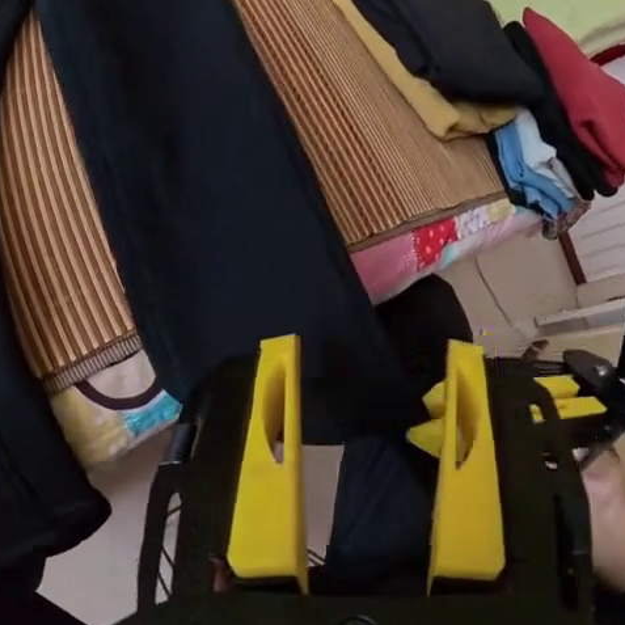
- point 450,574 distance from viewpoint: 5 cm
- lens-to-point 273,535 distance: 6 cm
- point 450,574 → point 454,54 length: 48 cm
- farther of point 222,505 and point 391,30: Point 391,30
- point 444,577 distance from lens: 5 cm
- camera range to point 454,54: 36 cm
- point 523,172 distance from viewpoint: 48 cm
